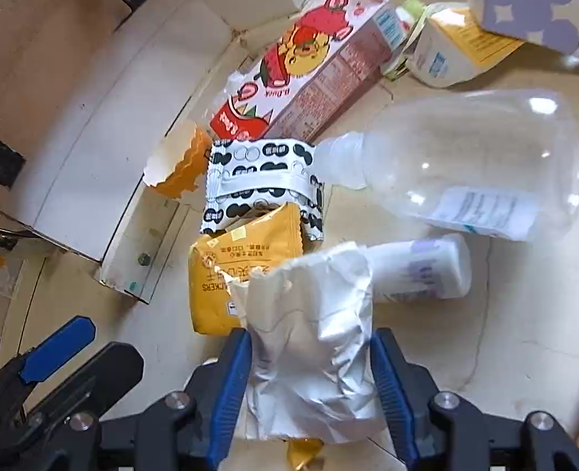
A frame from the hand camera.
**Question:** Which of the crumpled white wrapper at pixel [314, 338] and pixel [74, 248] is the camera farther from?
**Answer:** Pixel [74, 248].

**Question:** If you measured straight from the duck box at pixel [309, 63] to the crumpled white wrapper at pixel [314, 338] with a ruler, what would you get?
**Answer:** 0.151 m.

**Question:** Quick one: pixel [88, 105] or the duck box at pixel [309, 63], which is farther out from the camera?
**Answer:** Pixel [88, 105].

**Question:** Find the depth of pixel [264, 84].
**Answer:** 0.193 m.

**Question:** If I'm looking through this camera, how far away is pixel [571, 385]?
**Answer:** 0.080 m.

